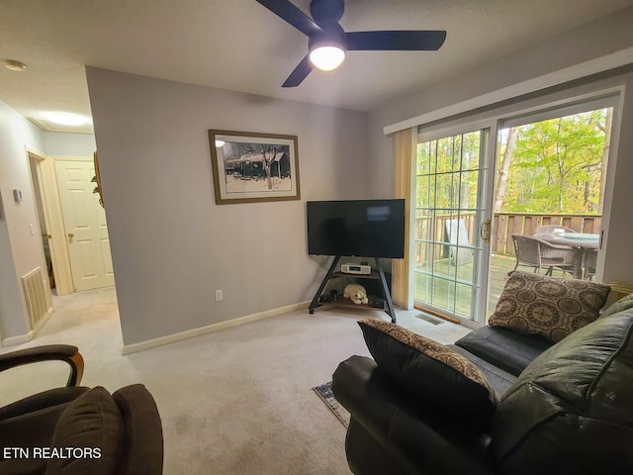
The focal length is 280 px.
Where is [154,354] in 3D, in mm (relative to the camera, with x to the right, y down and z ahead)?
(-1465, 1061, 2543)

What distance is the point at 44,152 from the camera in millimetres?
4043

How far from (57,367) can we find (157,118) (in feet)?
7.57

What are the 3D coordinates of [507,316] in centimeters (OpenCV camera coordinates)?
(121, 50, 178)

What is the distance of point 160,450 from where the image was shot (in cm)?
69

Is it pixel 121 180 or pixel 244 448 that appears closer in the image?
pixel 244 448

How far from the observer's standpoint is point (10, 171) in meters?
2.90

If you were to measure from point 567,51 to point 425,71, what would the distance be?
3.22 feet

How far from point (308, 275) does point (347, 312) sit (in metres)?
0.66

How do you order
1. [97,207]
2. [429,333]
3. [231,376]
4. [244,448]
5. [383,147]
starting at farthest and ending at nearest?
[97,207] > [383,147] > [429,333] > [231,376] > [244,448]

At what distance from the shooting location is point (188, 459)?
1493mm

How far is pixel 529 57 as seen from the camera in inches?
84.6

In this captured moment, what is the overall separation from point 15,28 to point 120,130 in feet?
2.55

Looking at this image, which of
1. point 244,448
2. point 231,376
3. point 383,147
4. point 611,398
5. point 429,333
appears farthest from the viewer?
point 383,147

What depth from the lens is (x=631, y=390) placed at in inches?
21.8

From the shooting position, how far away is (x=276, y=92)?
9.56 ft

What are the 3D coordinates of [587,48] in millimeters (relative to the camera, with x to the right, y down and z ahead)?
(1819, -1262, 1881)

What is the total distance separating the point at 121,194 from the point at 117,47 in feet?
3.63

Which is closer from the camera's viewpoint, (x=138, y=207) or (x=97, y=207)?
(x=138, y=207)

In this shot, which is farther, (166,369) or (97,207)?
(97,207)

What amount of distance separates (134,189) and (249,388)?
1.95m

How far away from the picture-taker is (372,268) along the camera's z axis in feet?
11.7

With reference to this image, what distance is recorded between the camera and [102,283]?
4555 millimetres
